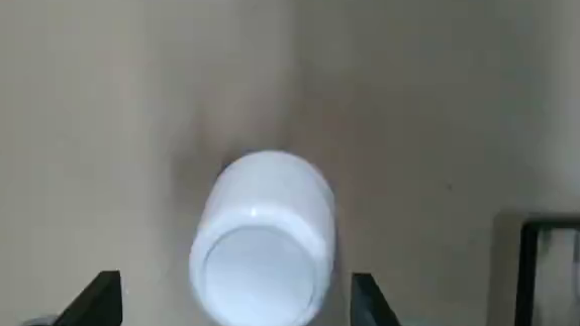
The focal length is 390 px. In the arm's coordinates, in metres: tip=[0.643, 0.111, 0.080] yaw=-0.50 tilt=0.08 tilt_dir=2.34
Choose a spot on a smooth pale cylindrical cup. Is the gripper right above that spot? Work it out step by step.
Smooth pale cylindrical cup: at (265, 240)
Spot straight below the gripper: (238, 279)
Gap right in the picture ≈ 0.011 m
Gap up in the picture ≈ 0.019 m
Picture right, in the arm's axes = (cos(yaw), sin(yaw)) = (cos(-0.50), sin(-0.50)) = (0.878, -0.479)
Picture up, in the arm's axes = (-sin(yaw), cos(yaw)) = (0.479, 0.878)
Move = gap right × picture right + gap up × picture up = 0.011 × (0.878, -0.479) + 0.019 × (0.479, 0.878) = (0.019, 0.011) m
Goal = tip + move = (0.643, 0.111) + (0.019, 0.011) = (0.662, 0.122) m
Distance to move = √(0.019² + 0.011²) = 0.022 m
Lined up (within 0.02 m)? 0.022 ≥ 0.02, so no
